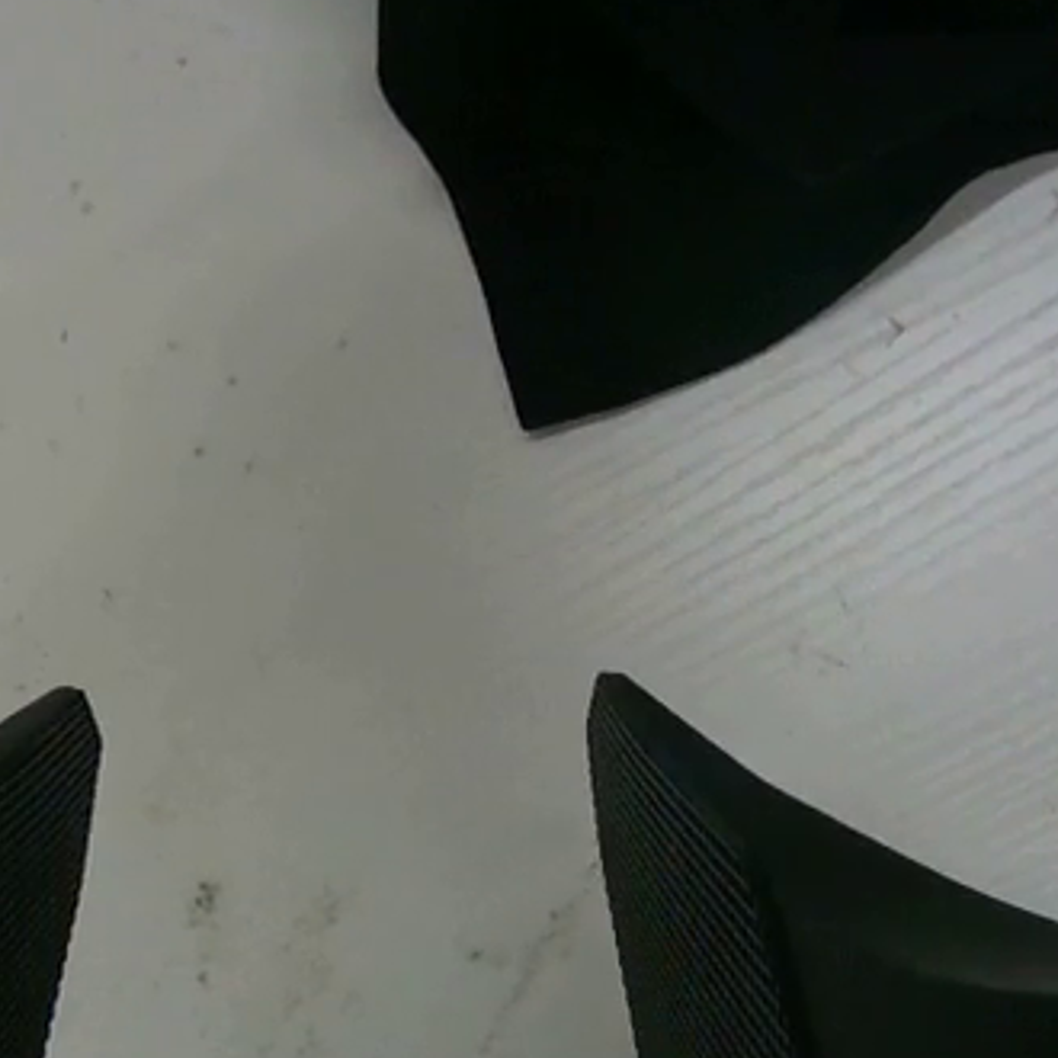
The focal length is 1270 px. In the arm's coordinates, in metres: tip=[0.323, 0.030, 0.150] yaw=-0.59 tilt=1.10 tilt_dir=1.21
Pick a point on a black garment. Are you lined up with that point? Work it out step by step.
Black garment: pixel (719, 17)
Going straight down, the gripper lands at: (616, 742)
Error right in the picture: about 0.042 m
Error up in the picture: about 0.112 m
Picture right, in the arm's axes = (cos(yaw), sin(yaw)) = (cos(-0.59), sin(-0.59)) = (0.831, -0.556)
Picture up, in the arm's axes = (-sin(yaw), cos(yaw)) = (0.556, 0.831)
Move = error right * picture right + error up * picture up = 0.042 * (0.831, -0.556) + 0.112 * (0.556, 0.831) = (0.097, 0.070) m
Goal = tip + move = (0.323, 0.030) + (0.097, 0.070) = (0.420, 0.100) m
Distance to move = sqrt(0.097^2 + 0.070^2) = 0.120 m
Lined up (within 0.02 m)? 0.120 >= 0.02, so no
